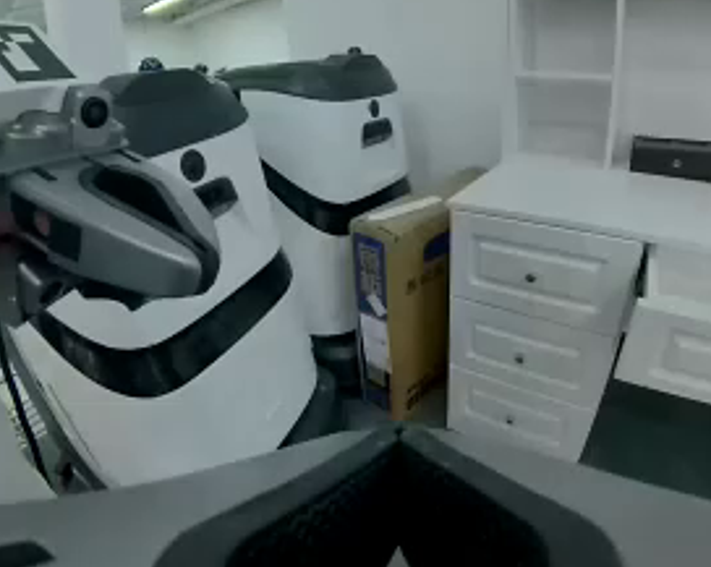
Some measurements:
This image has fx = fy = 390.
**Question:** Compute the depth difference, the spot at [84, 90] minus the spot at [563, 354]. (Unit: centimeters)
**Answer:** Approx. -61.0 centimeters.

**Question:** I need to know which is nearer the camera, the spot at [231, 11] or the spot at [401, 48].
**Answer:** The spot at [401, 48].

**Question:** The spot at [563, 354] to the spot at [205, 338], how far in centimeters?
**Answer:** Approx. 73.4 centimeters.

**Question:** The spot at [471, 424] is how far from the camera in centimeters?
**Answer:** Approx. 110.0 centimeters.

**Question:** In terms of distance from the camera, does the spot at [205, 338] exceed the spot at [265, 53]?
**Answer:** No.

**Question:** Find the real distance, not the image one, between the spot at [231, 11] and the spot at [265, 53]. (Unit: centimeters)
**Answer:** Approx. 88.3 centimeters.

